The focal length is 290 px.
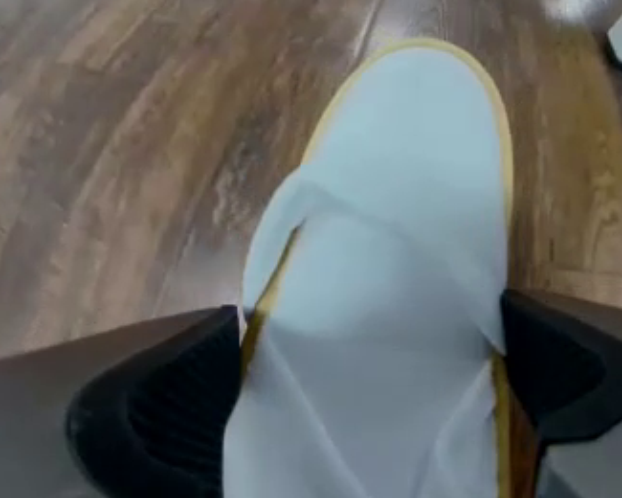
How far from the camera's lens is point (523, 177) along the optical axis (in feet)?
0.536

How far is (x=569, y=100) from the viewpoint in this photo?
0.551 ft

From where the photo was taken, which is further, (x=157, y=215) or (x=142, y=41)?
(x=142, y=41)

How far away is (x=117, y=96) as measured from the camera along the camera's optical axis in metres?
0.214

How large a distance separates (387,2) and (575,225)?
0.878 feet

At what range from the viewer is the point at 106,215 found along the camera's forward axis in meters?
0.192

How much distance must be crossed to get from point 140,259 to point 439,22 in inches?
12.52

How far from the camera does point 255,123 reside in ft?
0.630

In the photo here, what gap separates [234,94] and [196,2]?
0.515 ft

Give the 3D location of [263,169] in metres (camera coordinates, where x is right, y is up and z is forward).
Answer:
(-0.032, 0.050, 0.184)

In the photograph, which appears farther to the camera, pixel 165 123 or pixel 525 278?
pixel 165 123

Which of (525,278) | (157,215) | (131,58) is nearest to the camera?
(525,278)

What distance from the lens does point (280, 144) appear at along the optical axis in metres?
0.186

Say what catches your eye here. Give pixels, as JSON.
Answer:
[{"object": "slipper", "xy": [389, 251]}]

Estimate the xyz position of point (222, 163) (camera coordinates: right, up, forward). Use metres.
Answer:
(-0.061, 0.055, 0.189)

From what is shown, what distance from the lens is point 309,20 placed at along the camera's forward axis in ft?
0.687

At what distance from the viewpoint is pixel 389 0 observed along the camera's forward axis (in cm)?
21.0

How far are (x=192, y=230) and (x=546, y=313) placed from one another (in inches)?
7.22
